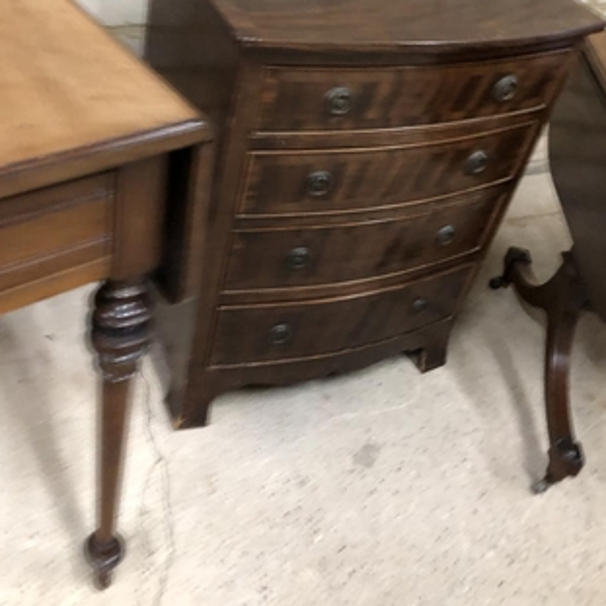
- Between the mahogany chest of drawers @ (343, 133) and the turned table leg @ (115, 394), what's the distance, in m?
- 0.459 metres
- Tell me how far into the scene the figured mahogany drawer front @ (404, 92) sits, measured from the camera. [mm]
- 1551 millimetres
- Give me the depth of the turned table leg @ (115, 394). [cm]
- 145.8 centimetres
